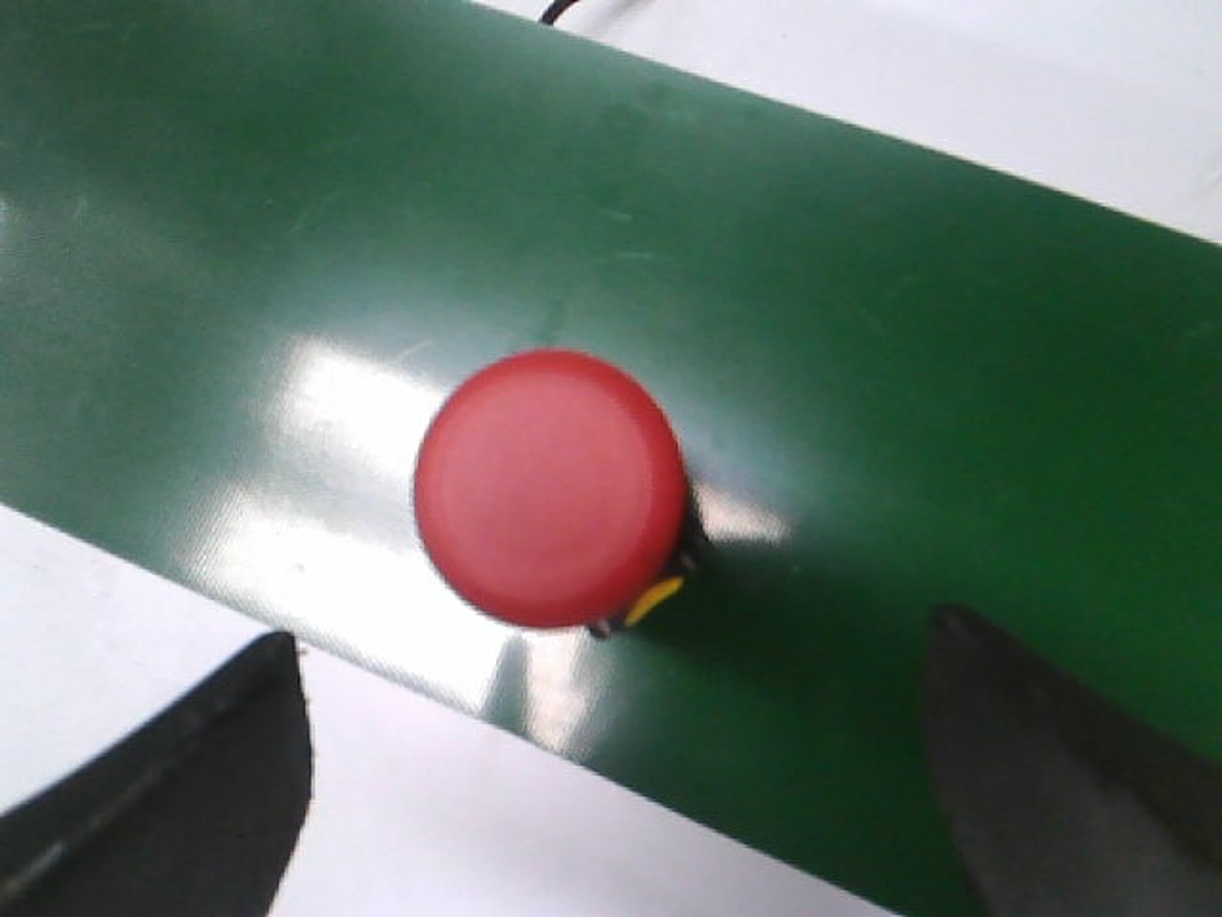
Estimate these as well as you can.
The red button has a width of 32 mm.
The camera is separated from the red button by 107 mm.
